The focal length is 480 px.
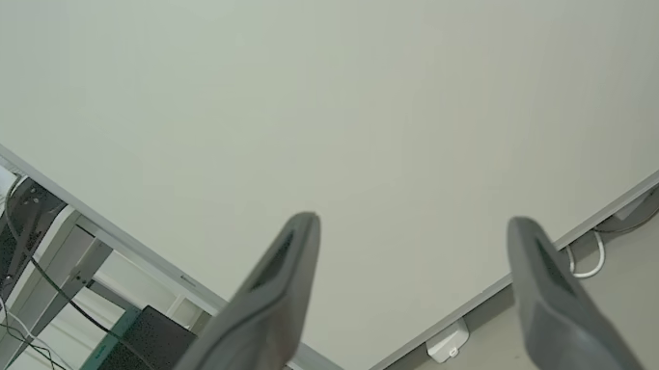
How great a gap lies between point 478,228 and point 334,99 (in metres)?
0.33

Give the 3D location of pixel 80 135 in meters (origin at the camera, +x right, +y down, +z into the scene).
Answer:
(-0.414, -0.082, 0.877)

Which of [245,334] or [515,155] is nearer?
[245,334]

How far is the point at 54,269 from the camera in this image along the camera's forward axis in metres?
1.22

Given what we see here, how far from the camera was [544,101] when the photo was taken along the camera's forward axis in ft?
2.21

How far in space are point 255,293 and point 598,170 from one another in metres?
0.76

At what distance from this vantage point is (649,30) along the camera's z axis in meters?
0.59

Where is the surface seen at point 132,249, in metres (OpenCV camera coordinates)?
(-0.376, 0.126, 0.986)

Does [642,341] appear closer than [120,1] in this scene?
Yes

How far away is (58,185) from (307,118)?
493mm

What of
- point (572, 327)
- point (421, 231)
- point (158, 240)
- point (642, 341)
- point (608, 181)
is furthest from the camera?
point (158, 240)

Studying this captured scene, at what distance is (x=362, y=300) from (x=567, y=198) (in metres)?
0.44

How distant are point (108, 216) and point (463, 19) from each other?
2.389ft

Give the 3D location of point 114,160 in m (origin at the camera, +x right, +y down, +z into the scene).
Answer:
(-0.366, -0.041, 0.889)

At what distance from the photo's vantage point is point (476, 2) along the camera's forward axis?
2.072 feet

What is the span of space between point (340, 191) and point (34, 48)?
51.8 cm

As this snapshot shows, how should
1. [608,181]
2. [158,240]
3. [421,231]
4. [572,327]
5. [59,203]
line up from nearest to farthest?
1. [572,327]
2. [608,181]
3. [421,231]
4. [158,240]
5. [59,203]

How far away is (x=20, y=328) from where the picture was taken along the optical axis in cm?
130.8

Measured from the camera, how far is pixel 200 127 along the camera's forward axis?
821mm

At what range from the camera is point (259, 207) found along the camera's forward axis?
877 mm

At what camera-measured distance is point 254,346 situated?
0.08 m

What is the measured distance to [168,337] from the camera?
2248 mm

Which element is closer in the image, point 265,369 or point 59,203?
point 265,369
